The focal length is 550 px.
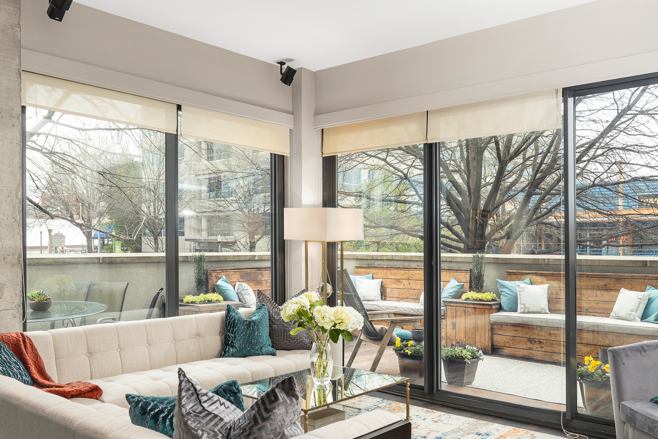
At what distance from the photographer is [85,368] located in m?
3.41

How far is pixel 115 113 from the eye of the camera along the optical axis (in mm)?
4045

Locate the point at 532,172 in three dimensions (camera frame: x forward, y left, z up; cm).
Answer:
(392, -145, 33)

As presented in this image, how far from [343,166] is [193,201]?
141 cm

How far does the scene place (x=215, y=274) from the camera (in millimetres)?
4616

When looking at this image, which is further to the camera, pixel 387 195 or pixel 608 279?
pixel 387 195

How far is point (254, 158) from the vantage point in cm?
505

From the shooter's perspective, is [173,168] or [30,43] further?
[173,168]

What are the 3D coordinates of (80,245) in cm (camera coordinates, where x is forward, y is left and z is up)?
(382, 168, -18)

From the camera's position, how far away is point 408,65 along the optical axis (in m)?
4.53

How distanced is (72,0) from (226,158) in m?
1.59

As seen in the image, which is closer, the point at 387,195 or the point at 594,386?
the point at 594,386

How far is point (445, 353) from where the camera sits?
14.2 ft

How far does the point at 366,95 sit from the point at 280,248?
5.17 feet

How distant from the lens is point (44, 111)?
12.3ft

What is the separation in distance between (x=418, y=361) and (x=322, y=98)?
251cm

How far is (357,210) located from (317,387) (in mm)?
1721

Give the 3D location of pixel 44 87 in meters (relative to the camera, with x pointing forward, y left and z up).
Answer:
(3.69, 1.82, 0.84)

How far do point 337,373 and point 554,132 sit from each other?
7.34ft

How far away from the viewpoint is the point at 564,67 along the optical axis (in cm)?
370

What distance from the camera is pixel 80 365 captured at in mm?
3389
